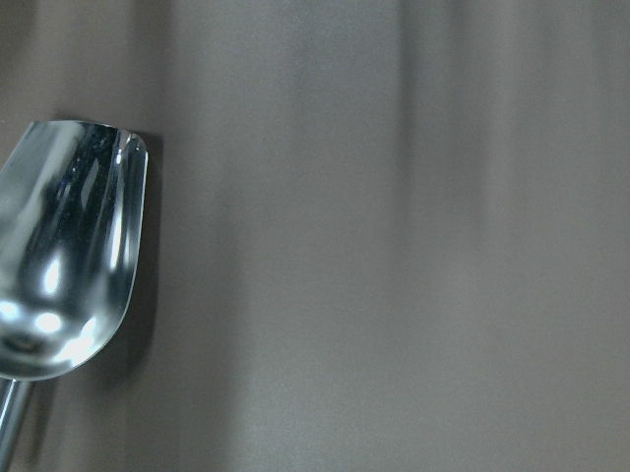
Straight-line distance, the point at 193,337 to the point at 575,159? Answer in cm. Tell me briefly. The estimated distance from the point at 575,159 to the point at 193,337 is 26.5 cm.
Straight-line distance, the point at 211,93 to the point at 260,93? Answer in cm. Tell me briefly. The estimated distance from the point at 260,93 to the point at 211,93 is 3.0 cm.
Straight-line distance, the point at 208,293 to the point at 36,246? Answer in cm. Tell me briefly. The estimated distance from the point at 36,246 to the point at 208,293 is 9.8 cm.
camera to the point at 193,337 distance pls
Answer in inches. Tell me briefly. From where the picture was taken, the point at 193,337 is about 11.2 in away.
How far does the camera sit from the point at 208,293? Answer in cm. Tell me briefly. The point at 208,293 is at a depth of 28.4 cm.
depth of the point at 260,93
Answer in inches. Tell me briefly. The point at 260,93 sits 11.1 in from the camera.
